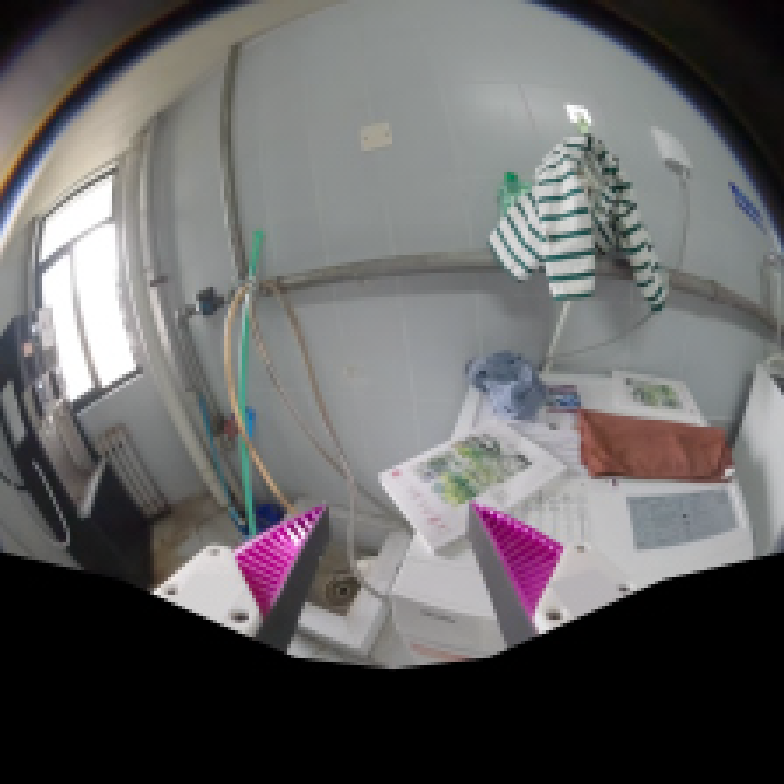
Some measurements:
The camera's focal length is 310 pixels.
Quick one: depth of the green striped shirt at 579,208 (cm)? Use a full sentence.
The picture puts the green striped shirt at 579,208 at a depth of 35 centimeters.
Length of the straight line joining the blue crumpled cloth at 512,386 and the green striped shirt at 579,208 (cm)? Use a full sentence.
The distance from the blue crumpled cloth at 512,386 to the green striped shirt at 579,208 is 35 centimeters.
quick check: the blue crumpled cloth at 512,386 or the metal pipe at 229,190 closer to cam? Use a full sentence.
Of the blue crumpled cloth at 512,386 and the metal pipe at 229,190, the camera is closer to the blue crumpled cloth.
